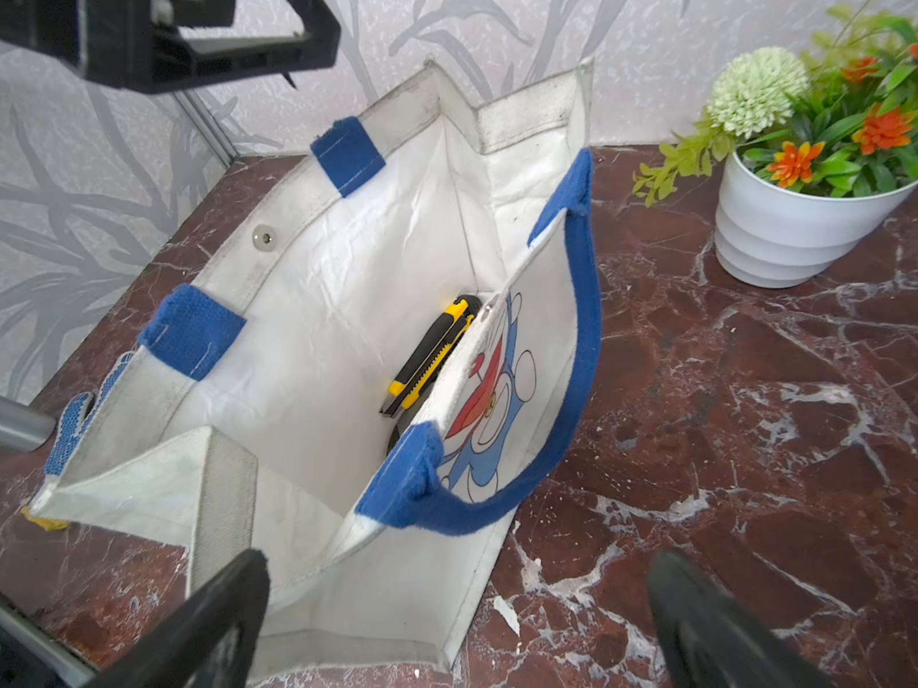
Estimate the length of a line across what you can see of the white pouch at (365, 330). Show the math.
Physical size ≈ 25.2 cm
Opposite edges: (234, 233), (552, 469)
Size in pixels = sqrt((552 - 234)^2 + (469 - 233)^2) = 396 px
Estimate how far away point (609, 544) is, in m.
0.304
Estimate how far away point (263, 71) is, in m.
0.139
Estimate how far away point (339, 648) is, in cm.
17.2
